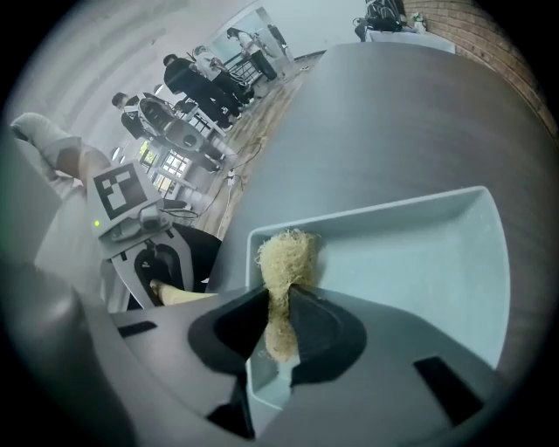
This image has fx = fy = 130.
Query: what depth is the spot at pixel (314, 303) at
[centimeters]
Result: 7.3 cm.
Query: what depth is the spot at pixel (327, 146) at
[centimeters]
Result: 15.0 cm.
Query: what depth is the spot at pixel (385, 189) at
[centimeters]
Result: 10.6 cm.
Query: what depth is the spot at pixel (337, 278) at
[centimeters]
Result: 10.4 cm.
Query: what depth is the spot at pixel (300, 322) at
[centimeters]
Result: 8.6 cm.
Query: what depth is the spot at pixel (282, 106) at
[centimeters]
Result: 159.8 cm.
